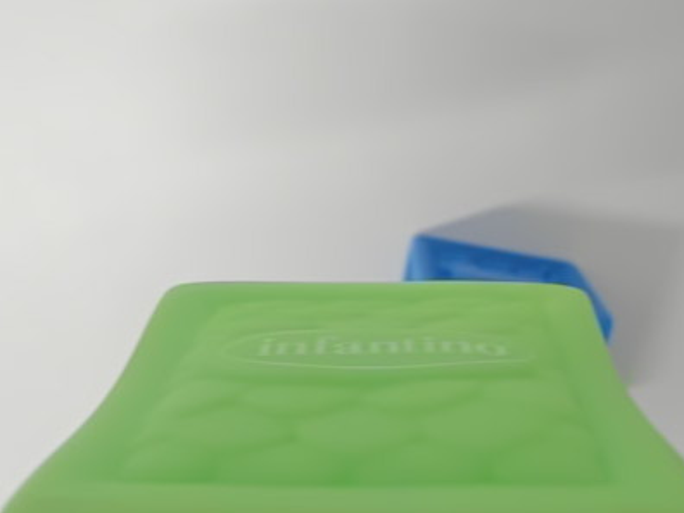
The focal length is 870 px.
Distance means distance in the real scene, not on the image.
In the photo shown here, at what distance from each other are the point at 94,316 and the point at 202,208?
2.07 inches

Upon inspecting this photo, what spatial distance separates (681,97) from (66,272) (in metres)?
0.201

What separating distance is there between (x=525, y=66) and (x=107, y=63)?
126mm

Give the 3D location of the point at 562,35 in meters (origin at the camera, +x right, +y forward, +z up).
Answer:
(0.066, 0.259, 0.066)

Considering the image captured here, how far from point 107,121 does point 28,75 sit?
0.027 metres

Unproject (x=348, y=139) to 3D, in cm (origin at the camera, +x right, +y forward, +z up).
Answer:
(0.2, 27.1, 3.6)

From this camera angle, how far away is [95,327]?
0.962ft

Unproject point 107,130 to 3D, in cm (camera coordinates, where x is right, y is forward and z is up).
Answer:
(-7.2, 27.5, 3.9)

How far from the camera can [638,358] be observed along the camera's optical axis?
286 millimetres

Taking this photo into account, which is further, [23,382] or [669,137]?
[23,382]

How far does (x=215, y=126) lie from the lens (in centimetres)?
27.2

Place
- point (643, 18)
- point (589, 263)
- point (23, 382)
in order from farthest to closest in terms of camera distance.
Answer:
point (23, 382), point (589, 263), point (643, 18)

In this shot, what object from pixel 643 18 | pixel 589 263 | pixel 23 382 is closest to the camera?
pixel 643 18

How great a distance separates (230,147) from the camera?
0.899 ft

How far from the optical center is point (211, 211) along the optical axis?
280 millimetres

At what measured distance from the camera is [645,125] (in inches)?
10.42

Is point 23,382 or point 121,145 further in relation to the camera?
point 23,382

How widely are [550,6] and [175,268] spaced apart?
0.142 m

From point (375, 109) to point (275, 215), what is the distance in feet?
0.151

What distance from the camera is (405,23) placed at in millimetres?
260

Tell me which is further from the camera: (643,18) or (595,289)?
(595,289)

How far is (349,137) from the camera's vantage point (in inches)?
10.66

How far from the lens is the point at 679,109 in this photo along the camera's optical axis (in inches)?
10.35
